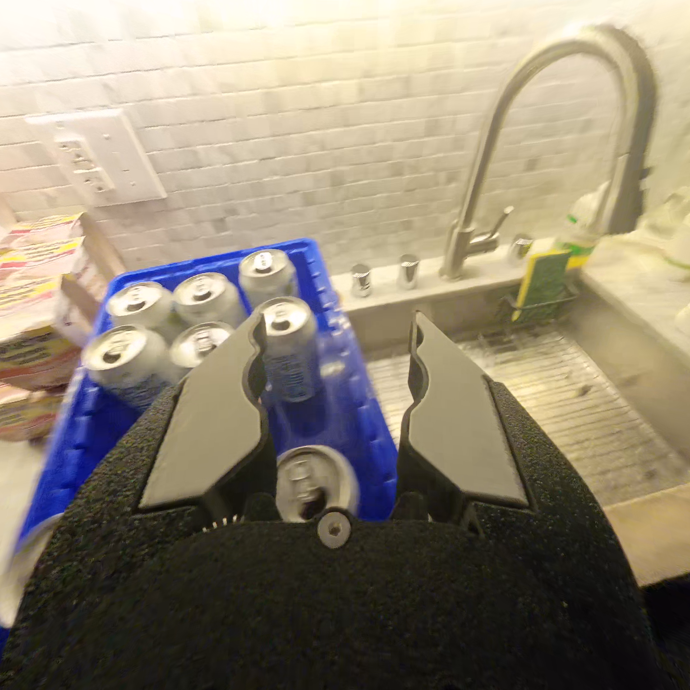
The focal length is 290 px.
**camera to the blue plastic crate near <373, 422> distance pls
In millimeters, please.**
Maybe 243 mm.

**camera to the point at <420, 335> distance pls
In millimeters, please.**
Maybe 120 mm.

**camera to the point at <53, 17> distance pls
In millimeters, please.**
Maybe 321 mm.

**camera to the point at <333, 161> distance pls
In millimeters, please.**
Maybe 493 mm.

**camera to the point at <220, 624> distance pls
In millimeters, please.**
Maybe 41 mm.

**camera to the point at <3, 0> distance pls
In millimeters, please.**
Maybe 306 mm.

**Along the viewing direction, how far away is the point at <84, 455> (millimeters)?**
250 mm or so.

